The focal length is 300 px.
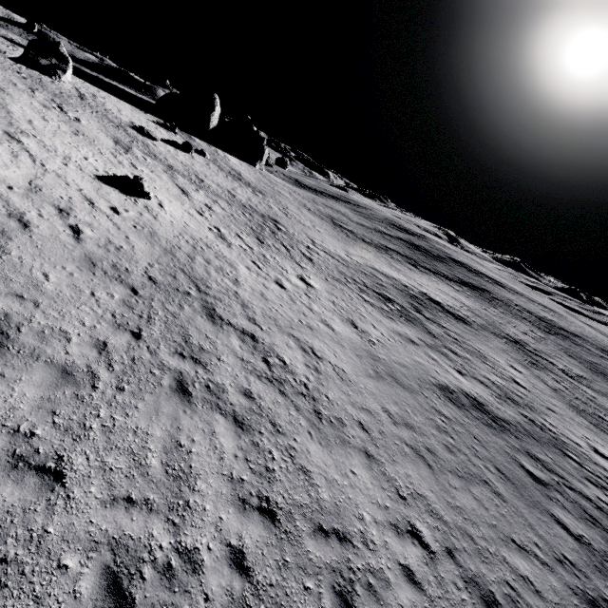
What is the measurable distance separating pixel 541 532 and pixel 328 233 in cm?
3592

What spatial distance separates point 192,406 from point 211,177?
1208 inches

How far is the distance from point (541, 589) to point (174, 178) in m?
29.3

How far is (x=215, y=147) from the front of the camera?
49.3m

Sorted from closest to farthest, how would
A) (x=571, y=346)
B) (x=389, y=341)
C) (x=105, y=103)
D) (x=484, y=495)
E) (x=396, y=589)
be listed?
1. (x=396, y=589)
2. (x=484, y=495)
3. (x=389, y=341)
4. (x=105, y=103)
5. (x=571, y=346)

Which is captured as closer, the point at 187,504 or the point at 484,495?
the point at 187,504

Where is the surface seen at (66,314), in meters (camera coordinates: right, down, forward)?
(-6.29, 0.29, 8.03)

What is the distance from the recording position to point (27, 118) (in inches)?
666

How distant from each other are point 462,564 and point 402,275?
32.7 metres

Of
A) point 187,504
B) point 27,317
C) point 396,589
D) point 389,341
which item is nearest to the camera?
point 187,504

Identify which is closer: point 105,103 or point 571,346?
point 105,103

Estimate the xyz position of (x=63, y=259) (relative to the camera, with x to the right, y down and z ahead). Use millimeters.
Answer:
(-7600, -1394, 9594)

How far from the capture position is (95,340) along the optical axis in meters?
7.91

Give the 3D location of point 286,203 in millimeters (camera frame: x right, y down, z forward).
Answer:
(-2605, -14857, 45062)

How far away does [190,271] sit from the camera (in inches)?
530

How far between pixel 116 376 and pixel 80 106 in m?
28.4

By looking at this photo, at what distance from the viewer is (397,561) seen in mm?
7059

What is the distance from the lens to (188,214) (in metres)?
19.4

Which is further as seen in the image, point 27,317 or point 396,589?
point 27,317

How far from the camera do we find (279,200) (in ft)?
145

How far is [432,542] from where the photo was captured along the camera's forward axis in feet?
26.1

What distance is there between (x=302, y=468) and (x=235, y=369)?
3.63 m

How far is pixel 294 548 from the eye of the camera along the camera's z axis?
6.25 m
